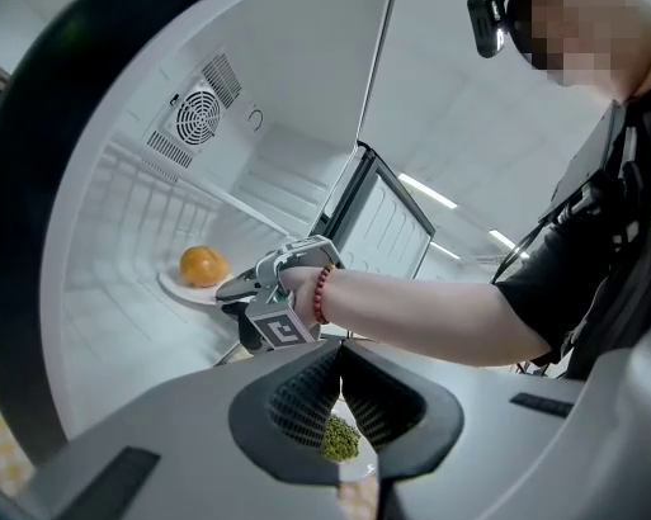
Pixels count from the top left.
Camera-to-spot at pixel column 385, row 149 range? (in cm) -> approx. 351.1 cm
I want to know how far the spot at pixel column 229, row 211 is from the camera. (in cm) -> approx. 38.9 cm
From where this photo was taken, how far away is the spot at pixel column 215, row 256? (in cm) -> approx. 31.5 cm
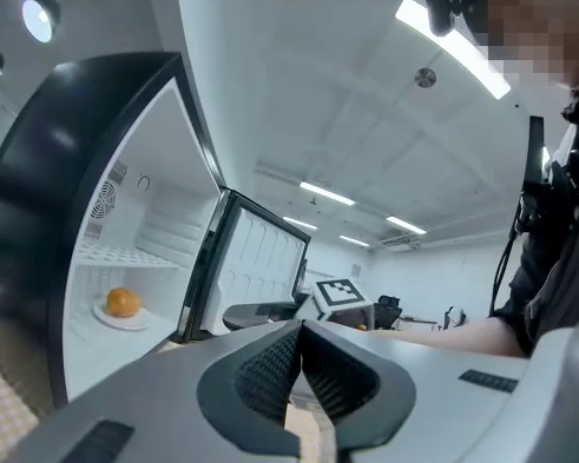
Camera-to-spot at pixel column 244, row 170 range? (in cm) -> approx. 363.4 cm
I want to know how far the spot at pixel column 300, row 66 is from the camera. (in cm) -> approx. 201.8 cm
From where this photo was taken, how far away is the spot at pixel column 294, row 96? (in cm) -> approx. 249.8 cm
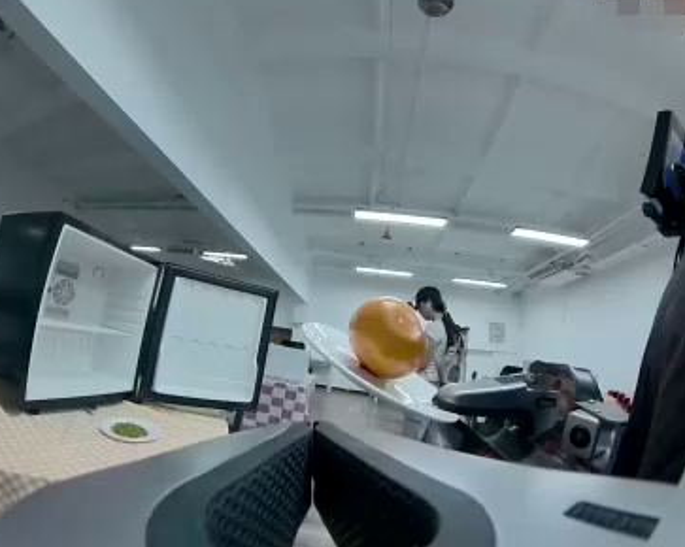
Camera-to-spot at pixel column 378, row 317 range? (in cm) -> approx. 23.4 cm
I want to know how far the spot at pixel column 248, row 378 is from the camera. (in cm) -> approx. 95.0 cm
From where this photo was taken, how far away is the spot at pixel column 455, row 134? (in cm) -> approx. 324.1 cm
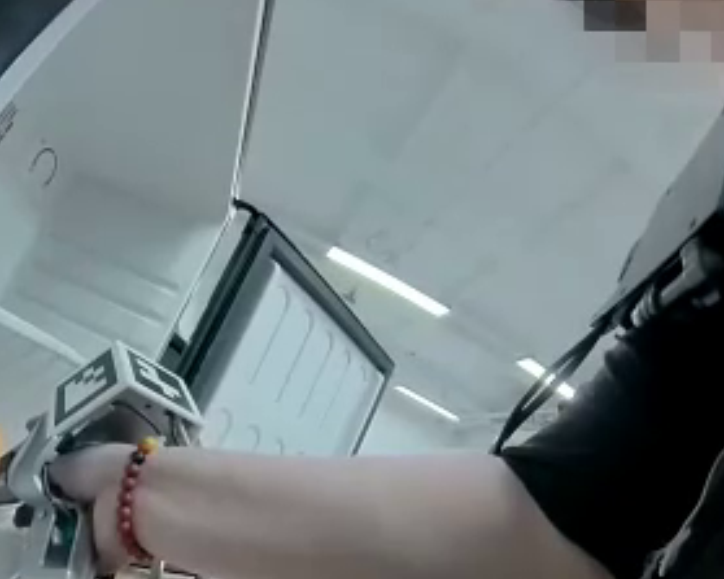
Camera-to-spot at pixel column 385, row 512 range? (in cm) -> approx. 17.7 cm
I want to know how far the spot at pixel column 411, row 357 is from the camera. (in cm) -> approx. 598.4 cm
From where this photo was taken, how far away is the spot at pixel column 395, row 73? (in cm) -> approx. 296.9 cm
